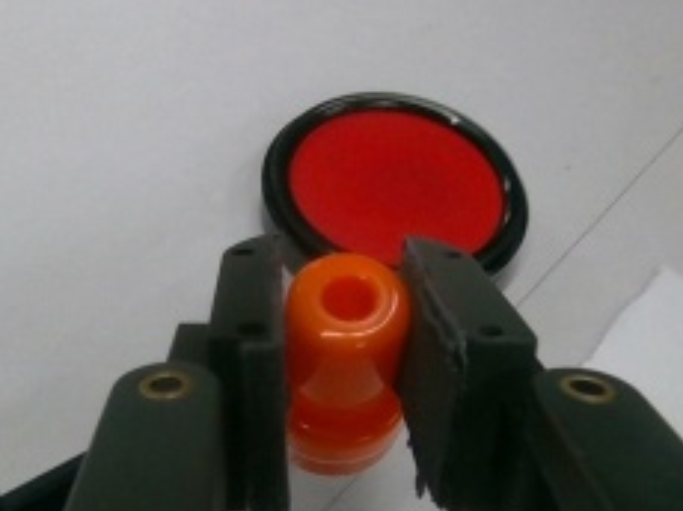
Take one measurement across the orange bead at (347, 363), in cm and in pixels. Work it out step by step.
Real size ≈ 3.7 cm
Edge pixels: (347, 254), (347, 473)
Size in pixels = 473 - 254 = 219 px
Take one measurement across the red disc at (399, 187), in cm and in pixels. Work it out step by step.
Real size ≈ 5.4 cm
Edge pixels: (294, 153), (500, 221)
Size in pixels = √((500 - 294)² + (221 - 153)²) = 217 px
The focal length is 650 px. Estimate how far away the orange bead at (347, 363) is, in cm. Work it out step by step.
Depth = focal length · real size / size in pixels = 650 · 3.7 / 219 = 11.0 cm
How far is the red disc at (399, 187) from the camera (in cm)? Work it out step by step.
Depth = focal length · real size / size in pixels = 650 · 5.4 / 217 = 16.2 cm
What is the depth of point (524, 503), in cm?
8.0
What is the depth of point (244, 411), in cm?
8.2
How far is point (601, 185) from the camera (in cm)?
18.6
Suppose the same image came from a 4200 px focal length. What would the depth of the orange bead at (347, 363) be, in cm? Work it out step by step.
Depth = focal length · real size / size in pixels = 4200 · 3.7 / 219 = 71.0 cm
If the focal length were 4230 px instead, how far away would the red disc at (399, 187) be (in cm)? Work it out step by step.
Depth = focal length · real size / size in pixels = 4230 · 5.4 / 217 = 105.3 cm
